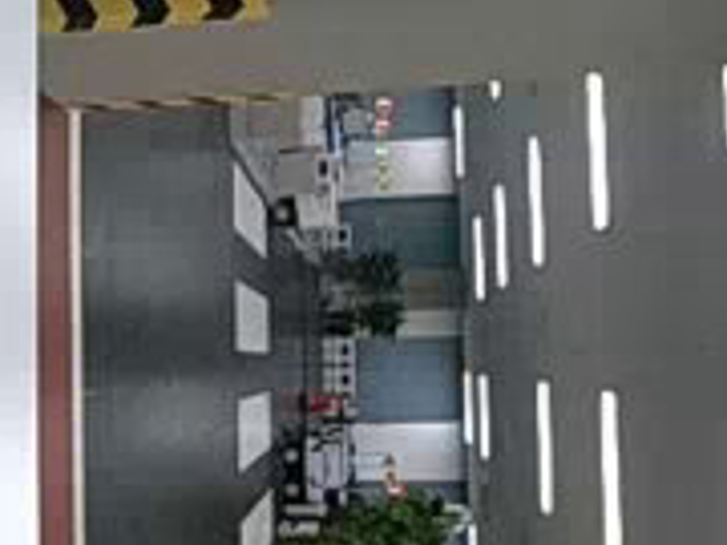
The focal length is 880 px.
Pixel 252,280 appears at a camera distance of 738 cm.
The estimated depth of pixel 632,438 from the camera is 595 cm.
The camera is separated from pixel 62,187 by 302 cm.
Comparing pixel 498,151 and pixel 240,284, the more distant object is pixel 498,151.
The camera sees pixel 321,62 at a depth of 266 cm.
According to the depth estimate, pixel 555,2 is 235 cm from the camera.
